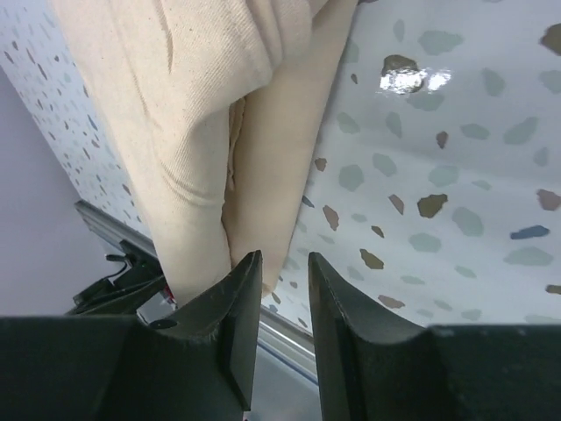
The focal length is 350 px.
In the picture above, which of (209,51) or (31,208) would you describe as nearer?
(209,51)

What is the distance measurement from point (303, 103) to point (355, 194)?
0.07m

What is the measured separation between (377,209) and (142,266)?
0.49 m

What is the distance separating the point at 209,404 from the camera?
0.06 meters

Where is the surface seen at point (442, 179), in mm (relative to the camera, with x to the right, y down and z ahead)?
(78, -19, 174)

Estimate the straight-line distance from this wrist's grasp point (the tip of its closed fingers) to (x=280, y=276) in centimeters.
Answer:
19.4

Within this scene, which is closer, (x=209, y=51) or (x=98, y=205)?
(x=209, y=51)

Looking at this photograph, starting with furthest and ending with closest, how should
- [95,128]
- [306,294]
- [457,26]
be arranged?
[95,128] → [306,294] → [457,26]

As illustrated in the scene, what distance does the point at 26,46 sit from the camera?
17.09 inches

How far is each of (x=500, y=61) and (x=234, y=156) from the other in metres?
0.14

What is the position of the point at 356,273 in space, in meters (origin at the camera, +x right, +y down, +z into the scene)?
(0.052, 0.043, 0.261)

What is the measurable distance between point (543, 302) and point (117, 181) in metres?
0.50

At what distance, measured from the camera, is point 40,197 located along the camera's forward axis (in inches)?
27.02

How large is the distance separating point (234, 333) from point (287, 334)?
1.169 feet

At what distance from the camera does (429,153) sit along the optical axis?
171mm

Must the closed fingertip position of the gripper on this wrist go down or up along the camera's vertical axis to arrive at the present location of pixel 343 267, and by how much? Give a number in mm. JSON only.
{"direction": "down", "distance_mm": 22}

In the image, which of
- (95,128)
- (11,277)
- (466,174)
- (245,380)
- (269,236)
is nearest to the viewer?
(245,380)

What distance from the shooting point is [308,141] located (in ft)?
0.65

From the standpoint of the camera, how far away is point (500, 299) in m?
0.19

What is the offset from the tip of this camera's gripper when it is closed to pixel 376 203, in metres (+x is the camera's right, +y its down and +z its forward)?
(0.056, -0.026, 0.061)

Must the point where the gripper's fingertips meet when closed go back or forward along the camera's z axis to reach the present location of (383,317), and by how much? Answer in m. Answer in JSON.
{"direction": "back", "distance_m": 0.072}

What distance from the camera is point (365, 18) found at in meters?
0.15

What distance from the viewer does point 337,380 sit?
66 mm

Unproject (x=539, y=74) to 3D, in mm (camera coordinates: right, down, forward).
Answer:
(93, -52, 126)

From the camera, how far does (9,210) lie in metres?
0.65

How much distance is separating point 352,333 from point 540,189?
134 mm

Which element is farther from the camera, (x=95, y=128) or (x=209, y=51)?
(x=95, y=128)
